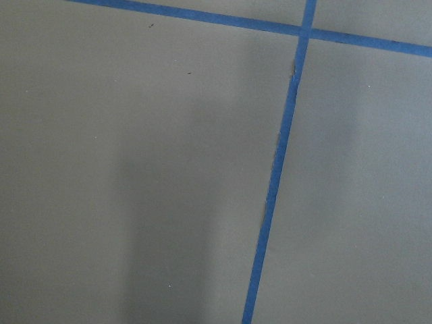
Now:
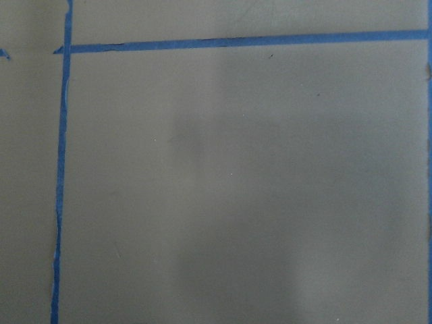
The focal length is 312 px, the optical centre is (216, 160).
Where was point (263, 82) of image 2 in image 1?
[140, 50]
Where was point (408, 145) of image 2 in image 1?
[262, 135]
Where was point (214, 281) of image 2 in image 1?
[67, 236]
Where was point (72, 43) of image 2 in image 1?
out of view
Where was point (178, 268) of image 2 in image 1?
[35, 220]
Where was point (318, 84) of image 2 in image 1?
[191, 61]
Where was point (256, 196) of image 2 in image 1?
[118, 162]
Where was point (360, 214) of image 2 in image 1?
[209, 192]
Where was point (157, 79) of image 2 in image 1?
[37, 28]
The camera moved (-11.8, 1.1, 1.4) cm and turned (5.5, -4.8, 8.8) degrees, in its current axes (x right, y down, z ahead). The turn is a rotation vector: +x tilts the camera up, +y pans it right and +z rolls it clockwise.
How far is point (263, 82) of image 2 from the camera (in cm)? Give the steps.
Match in image 1: (140, 50)
Lens distortion: small
Corrected for the turn = (140, 50) rotated by (-5.5, 4.8, -8.8) degrees = (156, 94)
Disparity in x = 156 - 263 = -107 px
Pixels from centre = 156 - 216 = -60 px
Depth = (focal length * move right - pixels from centre * move ahead) / disparity = (312 * (-11.8) - (-60) * 1.4) / (-107) = (-3681.6 - (-84)) / (-107) = -3597.6 / (-107) = 33.6 cm
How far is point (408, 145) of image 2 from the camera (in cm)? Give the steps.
Match in image 1: (262, 135)
Lens distortion: small
Corrected for the turn = (262, 135) rotated by (-5.5, 4.8, -8.8) degrees = (287, 156)
Disparity in x = 287 - 408 = -121 px
Pixels from centre = 287 - 216 = 71 px
Depth = (focal length * move right - pixels from centre * move ahead) / disparity = (312 * (-11.8) - 71 * 1.4) / (-121) = (-3681.6 - 99.4) / (-121) = -3781 / (-121) = 31.2 cm
